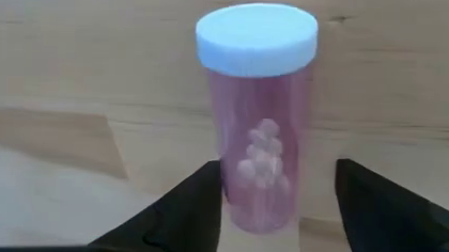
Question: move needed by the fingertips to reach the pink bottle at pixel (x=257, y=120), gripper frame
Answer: Left: 0.4 in, up: 0.9 in and back: 0.6 in

